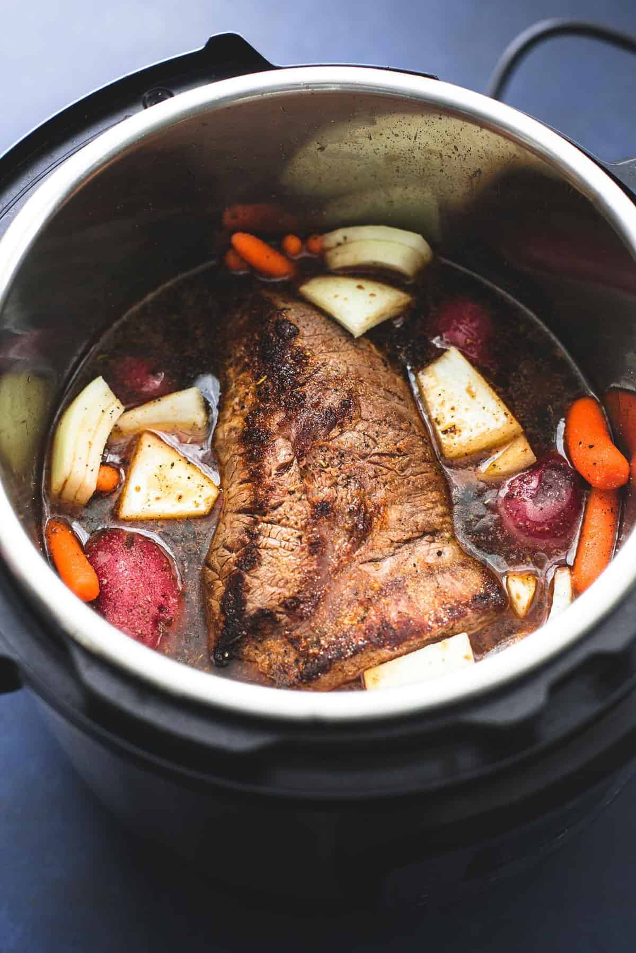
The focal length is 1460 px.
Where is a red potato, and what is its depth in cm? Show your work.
Pixel: (134, 584)
Edge pixels: (108, 530), (160, 638)
Span in pixels = √((160 − 108)² + (638 − 530)²) = 120 px
Actual span ≈ 4.8 cm
Depth = focal length × actual span / span in pixels = 1460 × 4.8 / 120 = 58.4 cm
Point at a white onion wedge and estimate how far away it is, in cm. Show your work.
Pixel: (82, 442)
Edge pixels: (64, 500), (102, 377)
Span in pixels = √((102 − 64)² + (500 − 377)²) = 129 px
Actual span ≈ 5.5 cm
Depth = focal length × actual span / span in pixels = 1460 × 5.5 / 129 = 62.2 cm
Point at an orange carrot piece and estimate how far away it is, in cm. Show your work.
Pixel: (596, 538)
Edge pixels: (581, 592), (608, 490)
Span in pixels = √((608 − 581)² + (592 − 490)²) = 106 px
Actual span ≈ 4.3 cm
Depth = focal length × actual span / span in pixels = 1460 × 4.3 / 106 = 59.2 cm
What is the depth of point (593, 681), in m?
0.49
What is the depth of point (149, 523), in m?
0.60
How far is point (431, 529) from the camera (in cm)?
58.6
